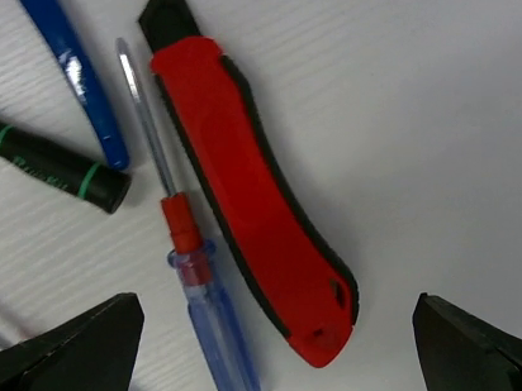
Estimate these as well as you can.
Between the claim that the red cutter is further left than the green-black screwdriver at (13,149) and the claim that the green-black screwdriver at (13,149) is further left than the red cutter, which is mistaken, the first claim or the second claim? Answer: The first claim
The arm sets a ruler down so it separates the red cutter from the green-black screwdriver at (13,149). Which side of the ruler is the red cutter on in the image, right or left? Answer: Right
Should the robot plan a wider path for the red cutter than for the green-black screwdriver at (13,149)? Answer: Yes
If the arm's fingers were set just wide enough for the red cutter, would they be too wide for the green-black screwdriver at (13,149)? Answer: Yes
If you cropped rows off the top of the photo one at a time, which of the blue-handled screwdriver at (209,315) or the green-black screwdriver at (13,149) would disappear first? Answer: The green-black screwdriver
